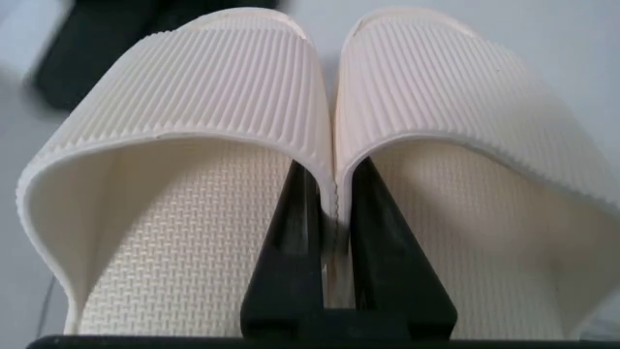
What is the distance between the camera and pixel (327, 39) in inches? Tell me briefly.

Roughly 12.2 inches from the viewpoint.

